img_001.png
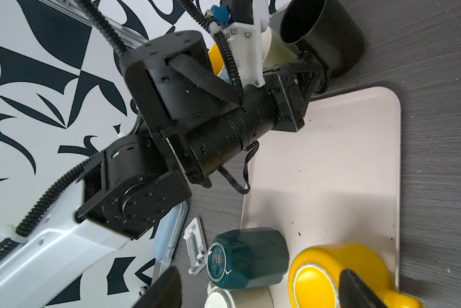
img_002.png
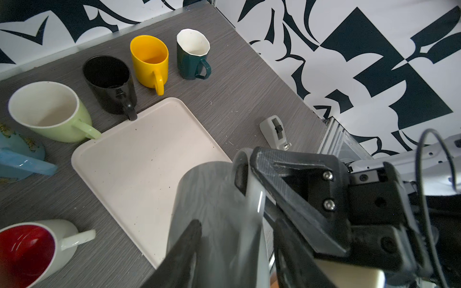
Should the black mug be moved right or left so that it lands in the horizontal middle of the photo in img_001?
left
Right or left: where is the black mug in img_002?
left
